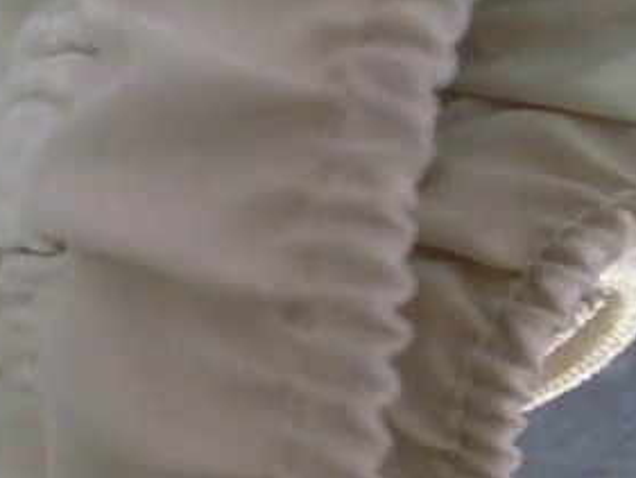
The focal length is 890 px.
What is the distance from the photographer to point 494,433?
6.9 centimetres

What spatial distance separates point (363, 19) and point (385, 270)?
0.061ft

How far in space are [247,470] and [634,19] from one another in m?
0.057

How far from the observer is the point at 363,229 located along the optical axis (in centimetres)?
6.1

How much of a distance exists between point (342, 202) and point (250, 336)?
0.45 inches

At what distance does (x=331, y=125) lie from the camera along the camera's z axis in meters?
0.064

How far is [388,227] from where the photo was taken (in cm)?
6.1

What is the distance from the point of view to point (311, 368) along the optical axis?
0.061 m

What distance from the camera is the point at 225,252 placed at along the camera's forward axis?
6.4cm

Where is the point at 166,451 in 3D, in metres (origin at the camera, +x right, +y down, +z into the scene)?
(-0.011, 0.015, 0.063)

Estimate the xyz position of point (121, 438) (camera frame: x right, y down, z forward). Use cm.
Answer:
(-1.4, 1.5, 6.4)

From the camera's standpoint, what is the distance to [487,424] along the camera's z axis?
7.0 cm

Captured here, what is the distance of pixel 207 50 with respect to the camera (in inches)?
2.67

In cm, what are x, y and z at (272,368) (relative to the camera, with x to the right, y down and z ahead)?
(-0.3, 0.9, 6.2)

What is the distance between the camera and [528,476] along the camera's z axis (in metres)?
0.363
